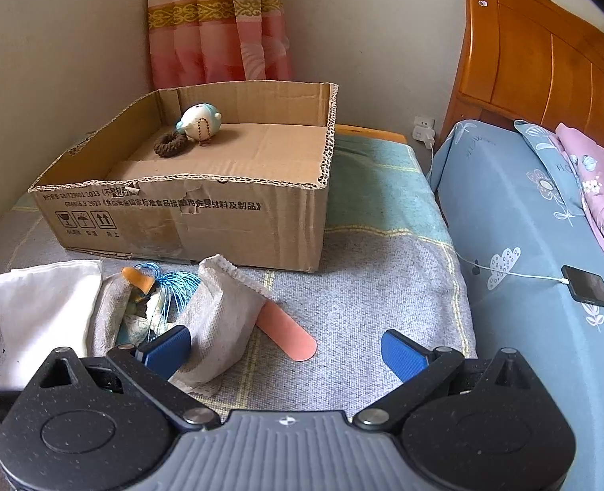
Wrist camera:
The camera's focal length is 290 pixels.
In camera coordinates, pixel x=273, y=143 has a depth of 0.333 m.
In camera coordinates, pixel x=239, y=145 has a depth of 0.328 m.
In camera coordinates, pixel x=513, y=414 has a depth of 0.044 m.
